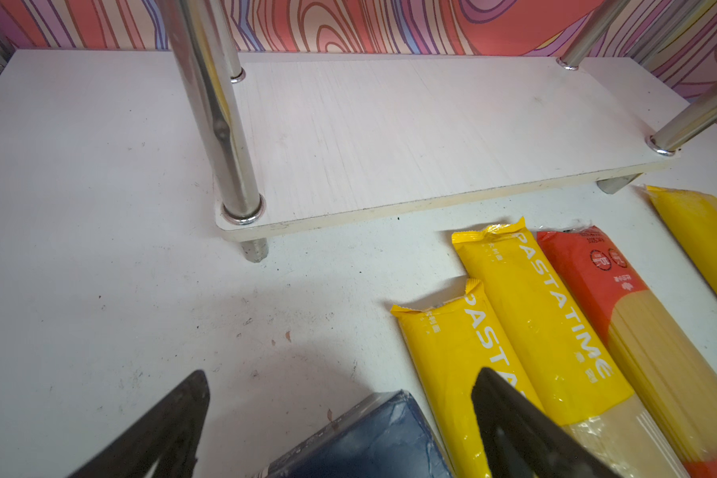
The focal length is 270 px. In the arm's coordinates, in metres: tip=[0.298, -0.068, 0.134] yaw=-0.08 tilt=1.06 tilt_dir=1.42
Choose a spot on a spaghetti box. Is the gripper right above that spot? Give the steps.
Spaghetti box: at (380, 442)
Where the gripper would land: (315, 409)
Gap right in the image ≈ 0.027 m
Gap up in the image ≈ -0.016 m
Image right, in the arm's axes = (cos(yaw), sin(yaw)) = (cos(-0.08), sin(-0.08)) = (0.997, -0.080)
Image up, in the arm's axes = (-sin(yaw), cos(yaw)) = (0.080, 0.997)
Move = gap right × image right + gap up × image up = 0.027 × (0.997, -0.080) + (-0.016) × (0.080, 0.997) = (0.026, -0.018) m
New position = tip + move = (0.298, -0.068) + (0.026, -0.018) = (0.324, -0.086) m
Length of the move = √(0.026² + (-0.018)²) = 0.032 m
Lined up (within 0.02 m)? 0.032 ≥ 0.02, so no
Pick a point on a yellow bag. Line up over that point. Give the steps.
Yellow bag: at (454, 335)
Where the gripper would land: (315, 409)
Gap right in the image ≈ 0.106 m
Gap up in the image ≈ 0.045 m
Image right, in the arm's axes = (cos(yaw), sin(yaw)) = (cos(-0.08), sin(-0.08)) = (0.997, -0.080)
Image up, in the arm's axes = (-sin(yaw), cos(yaw)) = (0.080, 0.997)
Move = gap right × image right + gap up × image up = 0.106 × (0.997, -0.080) + 0.045 × (0.080, 0.997) = (0.109, 0.036) m
New position = tip + move = (0.298, -0.068) + (0.109, 0.036) = (0.407, -0.032) m
Length of the move = √(0.109² + 0.036²) = 0.115 m
Lined up before the move (within 0.02 m)? 0.115 ≥ 0.02, so no
